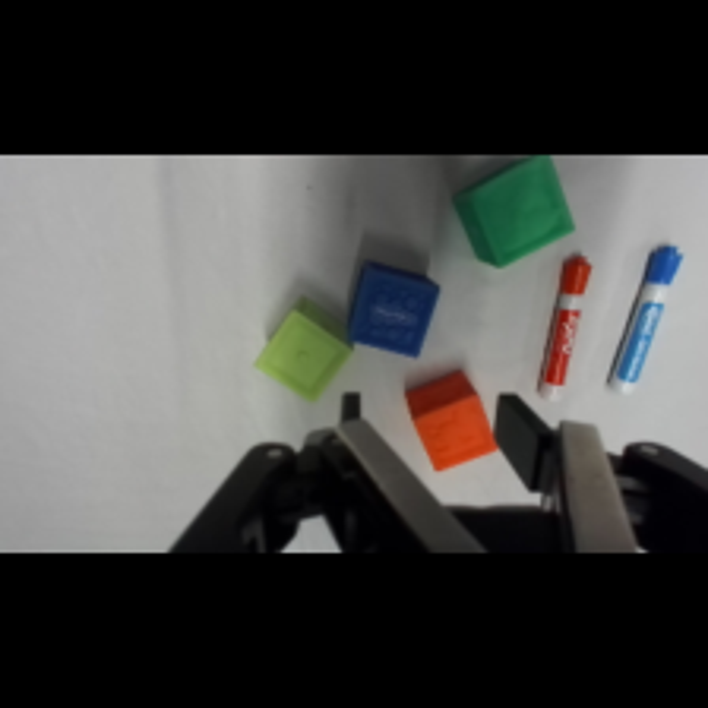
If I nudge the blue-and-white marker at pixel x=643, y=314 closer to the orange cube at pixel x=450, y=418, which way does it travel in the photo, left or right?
Left

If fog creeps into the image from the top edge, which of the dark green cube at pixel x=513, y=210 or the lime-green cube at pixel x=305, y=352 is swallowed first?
The dark green cube

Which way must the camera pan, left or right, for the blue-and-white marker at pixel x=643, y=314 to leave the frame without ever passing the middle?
Left

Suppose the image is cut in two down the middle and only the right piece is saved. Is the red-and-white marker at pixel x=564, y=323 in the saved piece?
Yes

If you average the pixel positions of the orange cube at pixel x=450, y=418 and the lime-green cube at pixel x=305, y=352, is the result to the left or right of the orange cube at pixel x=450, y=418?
Left

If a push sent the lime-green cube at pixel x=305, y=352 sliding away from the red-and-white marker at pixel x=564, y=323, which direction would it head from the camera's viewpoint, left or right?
Left

